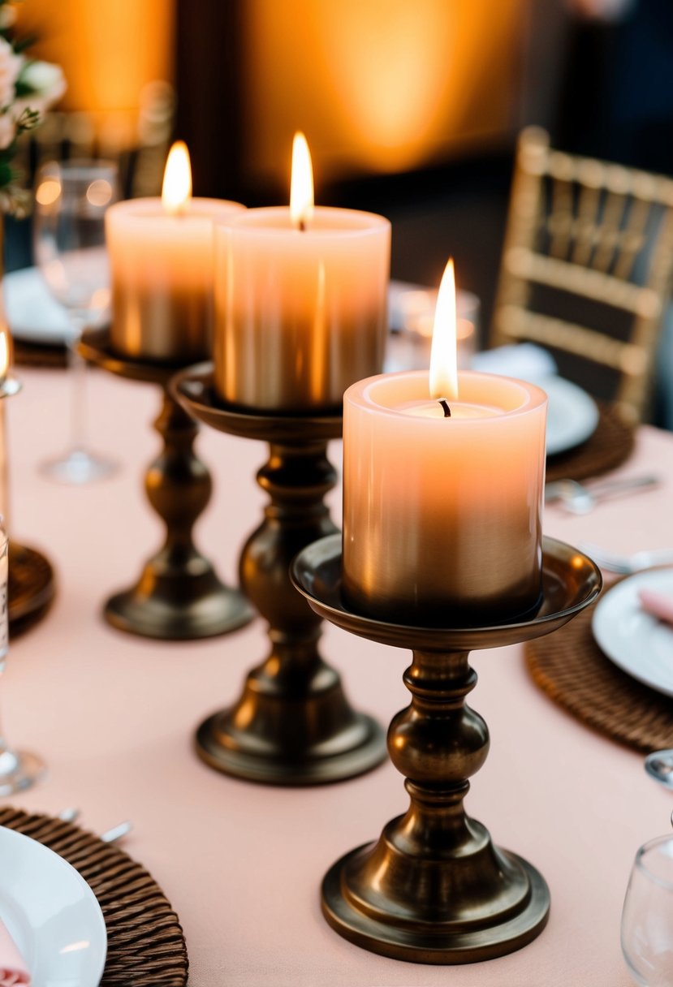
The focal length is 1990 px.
1. Taking the bronze candle holder near (437, 761) as the reference, how far behind it is the woven wicker placemat near (595, 449) in depth? (Unit: meters)
Close to 0.443 m.
2. Tell me the distance from the viewpoint to the white ceramic plate near (567, 415). (Unit: meters)
Close to 1.298 m.
3. How far is pixel (155, 756) to the wine glass near (74, 282)? (Unit: meters)
My estimate is 0.436 m.
